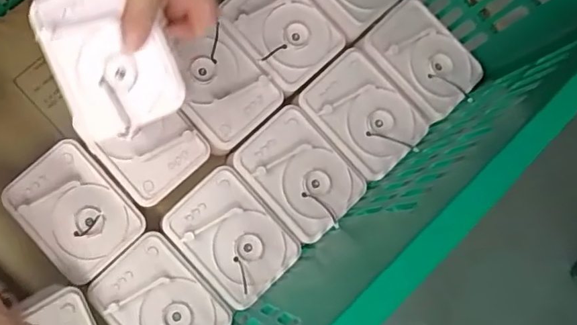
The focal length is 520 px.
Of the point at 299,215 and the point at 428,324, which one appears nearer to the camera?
the point at 299,215

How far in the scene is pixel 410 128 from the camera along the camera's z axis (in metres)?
0.600

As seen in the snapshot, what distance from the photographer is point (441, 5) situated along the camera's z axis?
626mm

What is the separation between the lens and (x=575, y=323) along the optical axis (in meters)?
1.270

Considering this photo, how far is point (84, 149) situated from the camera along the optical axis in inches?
19.78

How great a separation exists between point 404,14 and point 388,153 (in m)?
0.167

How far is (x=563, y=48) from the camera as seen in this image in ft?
1.635

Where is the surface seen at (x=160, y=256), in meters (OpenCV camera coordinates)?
(-0.130, 0.094, 0.510)

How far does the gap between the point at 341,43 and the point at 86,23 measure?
29.9 cm

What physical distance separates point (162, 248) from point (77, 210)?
3.66 inches

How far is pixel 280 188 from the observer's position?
1.815 feet

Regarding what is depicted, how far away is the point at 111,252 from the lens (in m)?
0.497

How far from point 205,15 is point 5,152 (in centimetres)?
27.0

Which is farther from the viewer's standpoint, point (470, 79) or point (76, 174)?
point (470, 79)

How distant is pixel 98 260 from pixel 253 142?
0.201 meters

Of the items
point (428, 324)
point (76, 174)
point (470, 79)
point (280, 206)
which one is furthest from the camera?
point (428, 324)

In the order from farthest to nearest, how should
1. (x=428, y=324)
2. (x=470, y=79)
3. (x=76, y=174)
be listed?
(x=428, y=324) → (x=470, y=79) → (x=76, y=174)

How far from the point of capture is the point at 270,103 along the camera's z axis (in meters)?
0.571

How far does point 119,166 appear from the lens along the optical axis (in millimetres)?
508

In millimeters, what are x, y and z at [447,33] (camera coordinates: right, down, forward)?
(172, -145, 633)

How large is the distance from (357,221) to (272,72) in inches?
6.99

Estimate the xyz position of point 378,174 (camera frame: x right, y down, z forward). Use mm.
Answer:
(90, 12, 582)

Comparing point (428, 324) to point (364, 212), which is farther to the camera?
point (428, 324)
